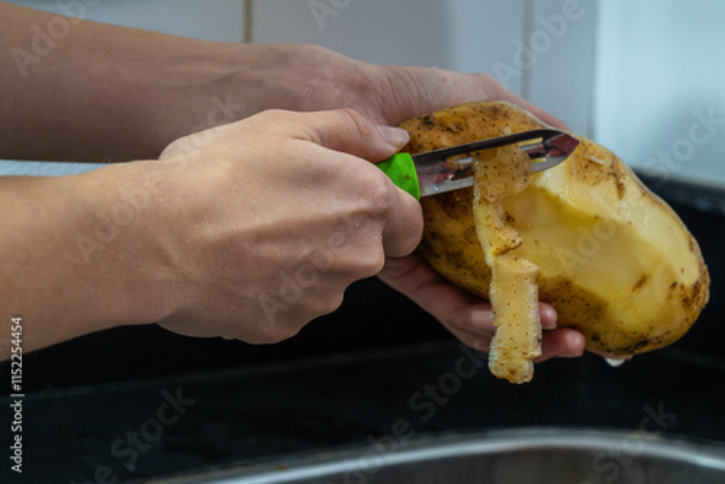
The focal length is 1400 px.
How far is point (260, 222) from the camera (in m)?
0.44
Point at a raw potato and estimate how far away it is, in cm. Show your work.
Location: (570, 238)
Edges: (402, 125), (698, 313)
Span in pixels = √((698 - 402)² + (313 - 125)²) = 351 px
Real span ≈ 13.3 cm
Distance = focal length × real span / span in pixels = 1400 × 13.3 / 351 = 53.0 cm
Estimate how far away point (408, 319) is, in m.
0.76
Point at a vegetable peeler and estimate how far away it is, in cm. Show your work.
Location: (461, 161)
Edges: (390, 177), (577, 139)
Span in pixels = √((577 - 390)² + (177 - 139)²) = 191 px
Real span ≈ 6.8 cm
Distance = focal length × real span / span in pixels = 1400 × 6.8 / 191 = 49.8 cm
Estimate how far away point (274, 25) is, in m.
0.70
